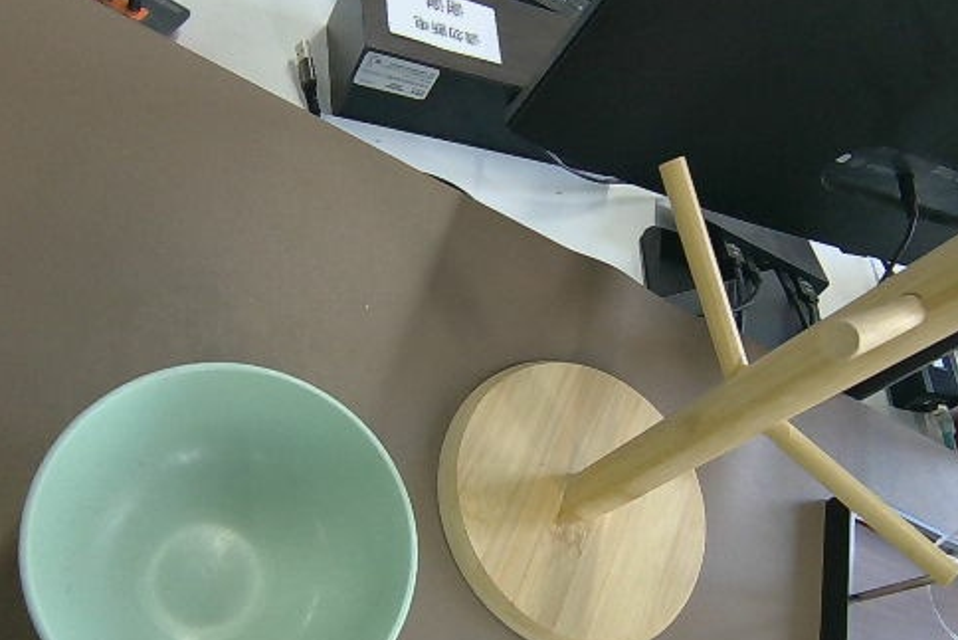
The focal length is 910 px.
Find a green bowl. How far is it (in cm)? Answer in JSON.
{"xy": [216, 553], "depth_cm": 35.8}
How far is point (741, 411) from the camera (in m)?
0.34
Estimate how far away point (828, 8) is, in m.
0.42
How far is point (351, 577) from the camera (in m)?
0.36
